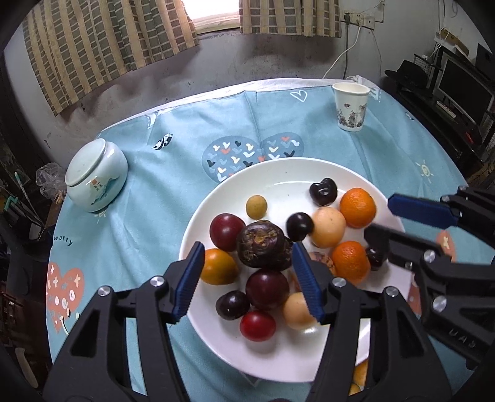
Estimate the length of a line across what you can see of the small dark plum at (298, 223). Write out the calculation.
True size: about 2.7 cm
Edge pixels: (293, 213), (305, 237)
Size in the image = sqrt((305 - 293)^2 + (237 - 213)^2) = 27 px
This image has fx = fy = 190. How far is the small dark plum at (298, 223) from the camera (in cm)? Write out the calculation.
Distance from the camera = focal length * true size / size in the image = 190 * 2.7 / 27 = 19.0 cm
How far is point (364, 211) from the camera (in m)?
0.179
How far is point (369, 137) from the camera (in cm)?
29.2
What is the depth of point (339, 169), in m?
0.224
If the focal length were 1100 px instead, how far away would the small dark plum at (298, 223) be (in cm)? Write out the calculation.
Distance from the camera = focal length * true size / size in the image = 1100 * 2.7 / 27 = 110.0 cm
